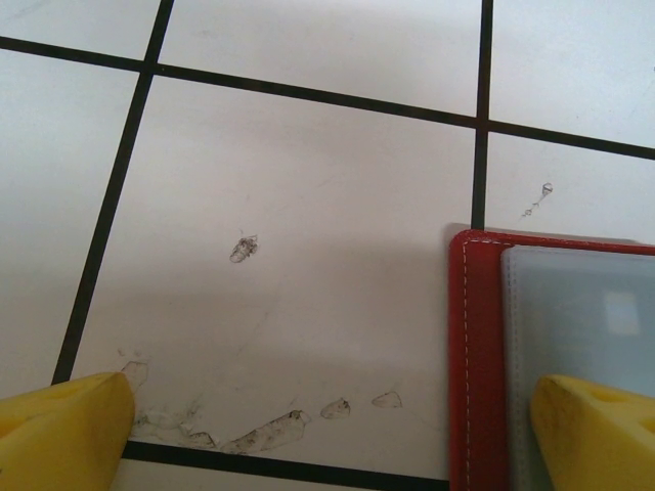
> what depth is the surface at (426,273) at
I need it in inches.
roughly 4.3 in
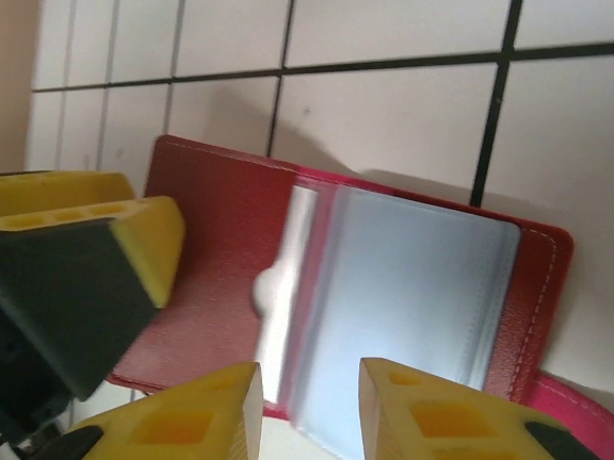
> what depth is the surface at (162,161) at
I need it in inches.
roughly 6.5 in
